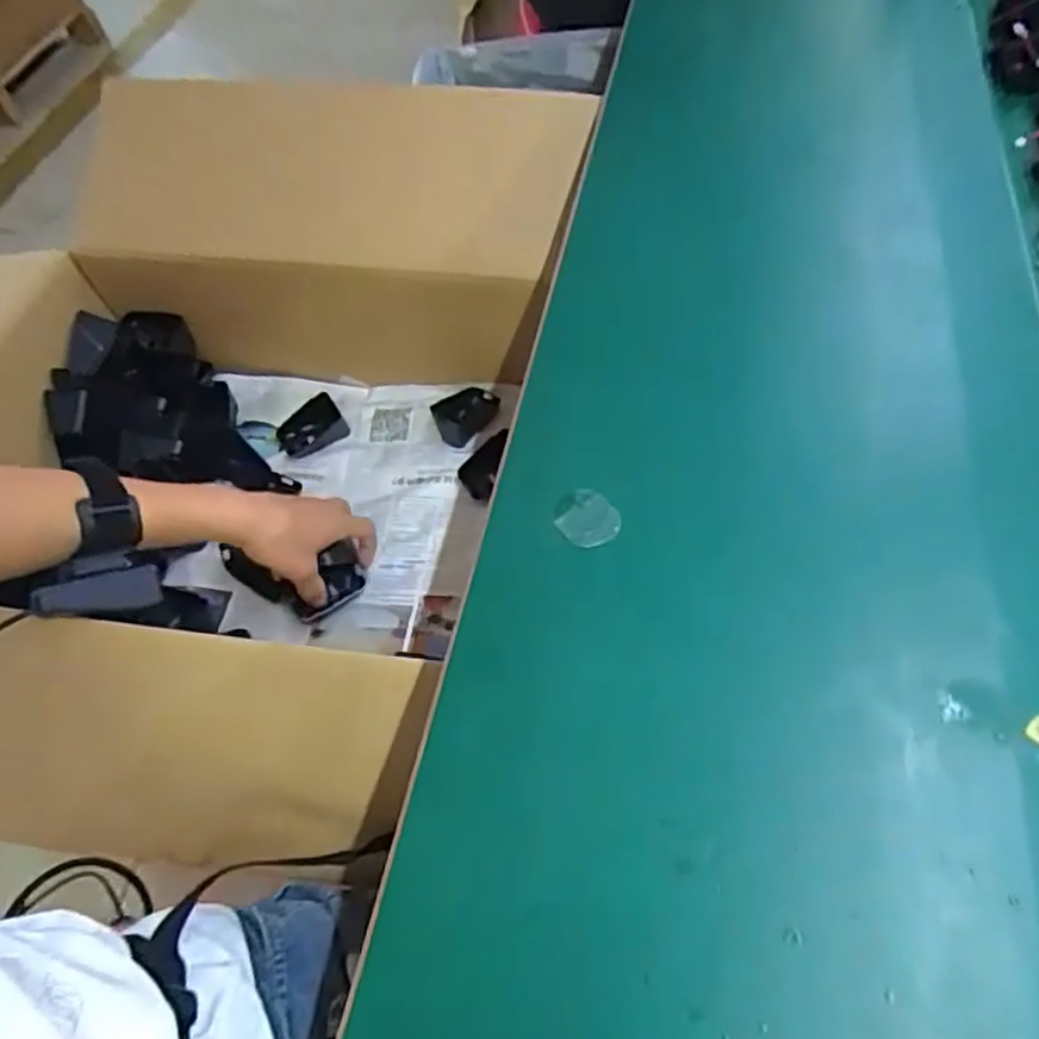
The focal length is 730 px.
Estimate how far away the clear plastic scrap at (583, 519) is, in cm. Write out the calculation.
Endpoints: (553, 519), (621, 520)
True span ≈ 3.5 cm
Span in pixels = √((621 − 553)² + (520 − 519)²) = 68 px
Distance = focal length × true span ÷ span in pixels = 730 × 3.5 ÷ 68 = 37.6 cm
